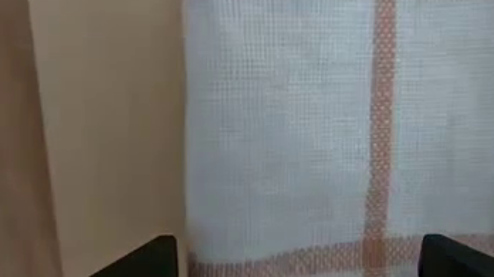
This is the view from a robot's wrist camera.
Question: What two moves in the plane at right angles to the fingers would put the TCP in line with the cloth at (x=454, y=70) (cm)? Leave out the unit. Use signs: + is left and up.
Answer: (-3.6, 4.1)

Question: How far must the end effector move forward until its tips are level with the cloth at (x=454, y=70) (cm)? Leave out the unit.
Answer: 1.7

